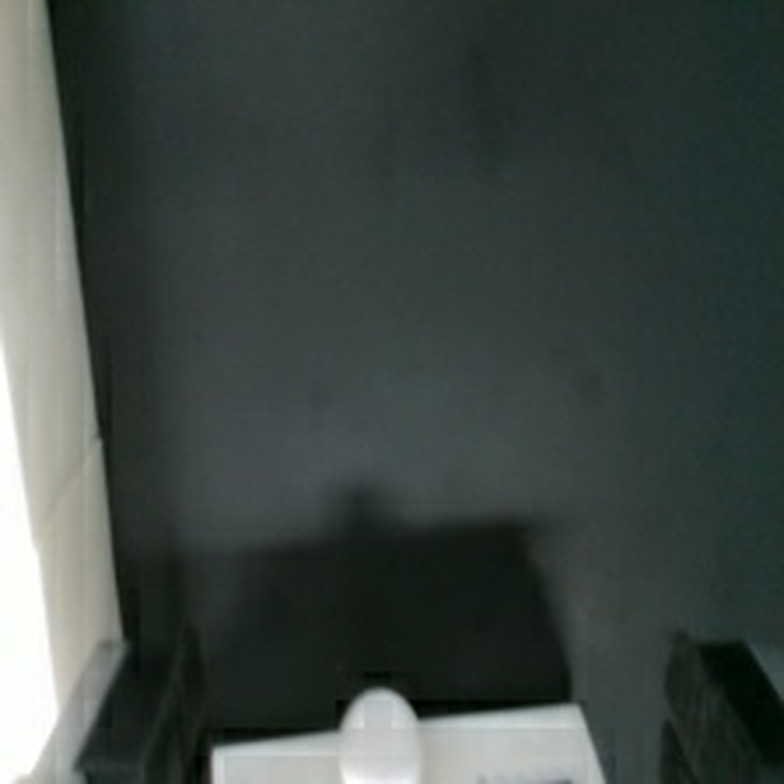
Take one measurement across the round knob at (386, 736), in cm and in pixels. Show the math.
True size ≈ 1.8 cm
Opposite edges: (341, 736), (418, 736)
Apparent size = 418 - 341 = 77 px
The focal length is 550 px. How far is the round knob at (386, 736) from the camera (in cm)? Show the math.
Depth = focal length · true size / apparent size = 550 · 1.8 / 77 = 12.9 cm
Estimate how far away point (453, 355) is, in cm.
13.4
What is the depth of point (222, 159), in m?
0.121
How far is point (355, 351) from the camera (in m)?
0.132
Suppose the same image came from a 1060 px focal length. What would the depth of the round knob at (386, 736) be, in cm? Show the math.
Depth = focal length · true size / apparent size = 1060 · 1.8 / 77 = 24.8 cm
